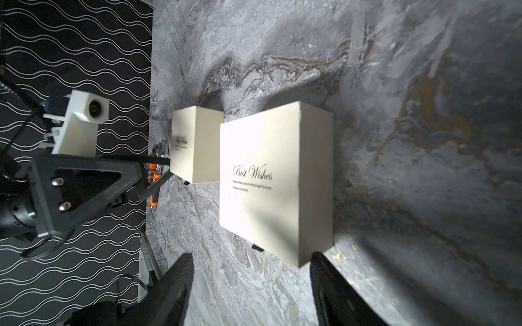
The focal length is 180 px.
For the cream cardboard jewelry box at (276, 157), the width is 82 mm.
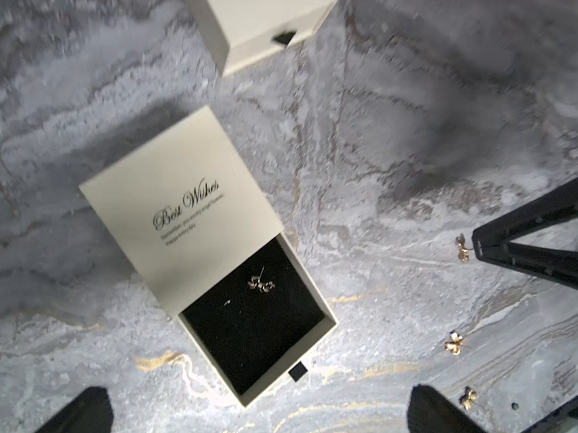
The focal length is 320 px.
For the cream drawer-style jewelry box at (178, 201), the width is 77 mm.
